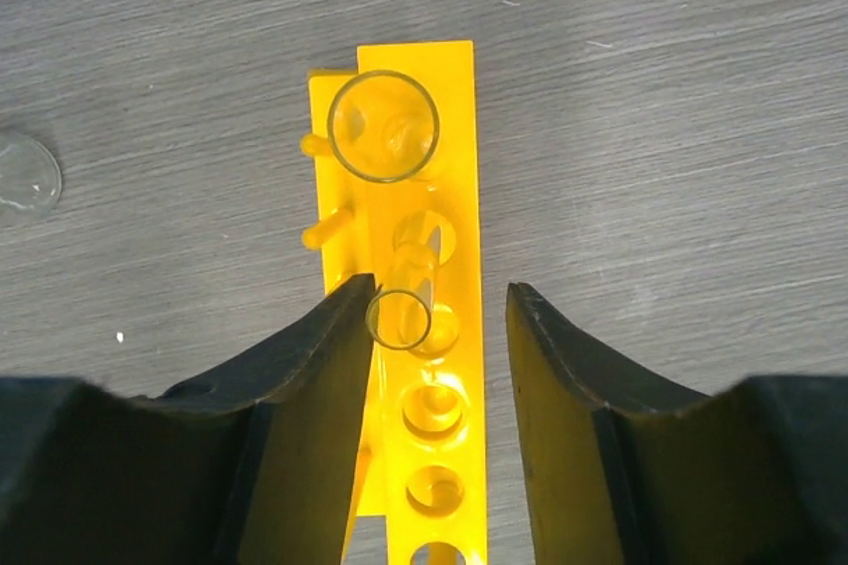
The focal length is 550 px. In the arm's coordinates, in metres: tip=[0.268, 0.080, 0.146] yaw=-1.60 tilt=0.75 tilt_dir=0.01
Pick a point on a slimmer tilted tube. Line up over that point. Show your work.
Slimmer tilted tube: at (402, 314)
Where the gripper would land: (443, 269)
Gap right in the image ≈ -0.009 m
Gap up in the image ≈ -0.004 m
Image right, in the arm's axes = (cos(yaw), sin(yaw)) = (cos(-1.60), sin(-1.60)) = (-0.029, -1.000)
Image up, in the arm's axes = (-sin(yaw), cos(yaw)) = (1.000, -0.029)
Move = gap right · image right + gap up · image up = -0.009 · (-0.029, -1.000) + (-0.004) · (1.000, -0.029) = (-0.004, 0.009) m
Target = tip + move = (0.268, 0.080) + (-0.004, 0.009) = (0.264, 0.089) m
Length of the move = √((-0.004)² + 0.009²) = 0.010 m
Lined up before moving (within 0.02 m)? 0.010 < 0.02, so yes
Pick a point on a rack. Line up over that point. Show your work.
Rack: at (453, 147)
Where the gripper would land: (443, 269)
Gap right in the image ≈ 0.003 m
Gap up in the image ≈ 0.041 m
Image right, in the arm's axes = (cos(yaw), sin(yaw)) = (cos(-1.60), sin(-1.60)) = (-0.029, -1.000)
Image up, in the arm's axes = (-sin(yaw), cos(yaw)) = (1.000, -0.029)
Move = gap right · image right + gap up · image up = 0.003 · (-0.029, -1.000) + 0.041 · (1.000, -0.029) = (0.041, -0.004) m
Target = tip + move = (0.268, 0.080) + (0.041, -0.004) = (0.309, 0.076) m
Length of the move = √(0.041² + (-0.004)²) = 0.041 m
Lined up before moving (within 0.02 m)? 0.041 ≥ 0.02, so no
